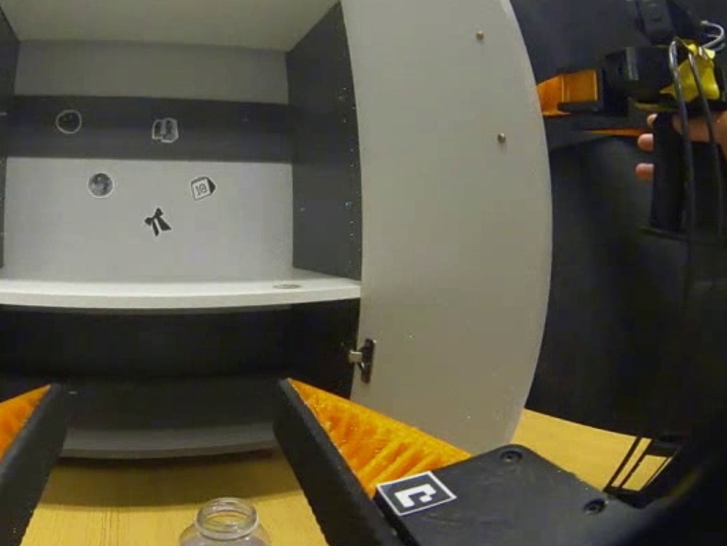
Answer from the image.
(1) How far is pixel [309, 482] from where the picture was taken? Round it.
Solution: approx. 0.12 m
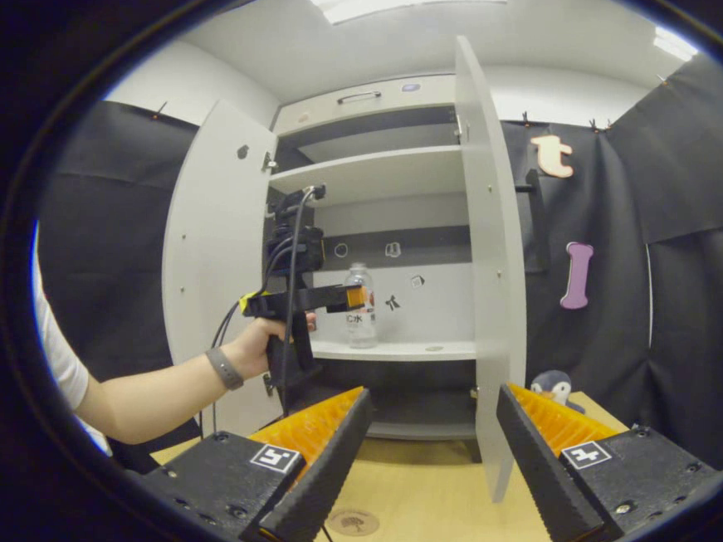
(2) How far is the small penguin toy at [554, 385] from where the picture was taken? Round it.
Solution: approx. 0.47 m
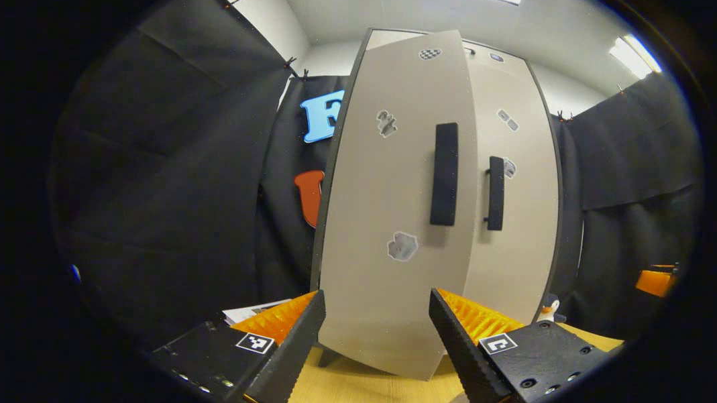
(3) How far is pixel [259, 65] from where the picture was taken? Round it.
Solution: approx. 0.83 m
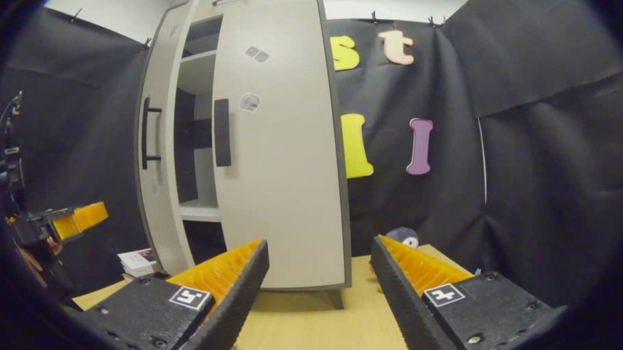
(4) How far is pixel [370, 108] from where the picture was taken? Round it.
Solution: approx. 0.93 m
